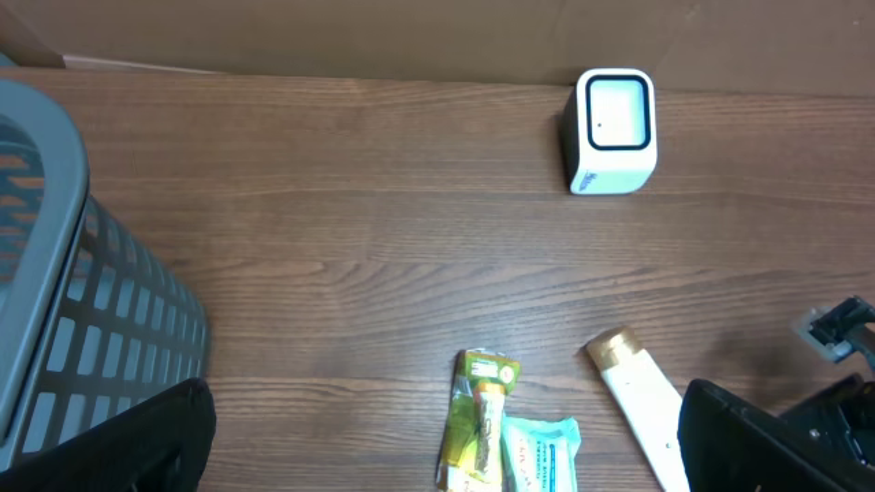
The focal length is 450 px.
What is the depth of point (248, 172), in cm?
52.1
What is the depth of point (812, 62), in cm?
55.4
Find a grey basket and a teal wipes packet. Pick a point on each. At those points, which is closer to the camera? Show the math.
Grey basket: pixel (104, 332), depth: about 25.6 cm
Teal wipes packet: pixel (539, 443), depth: about 40.7 cm
Comparison: 25.6 < 40.7
Closer: grey basket
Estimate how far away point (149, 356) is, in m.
0.314
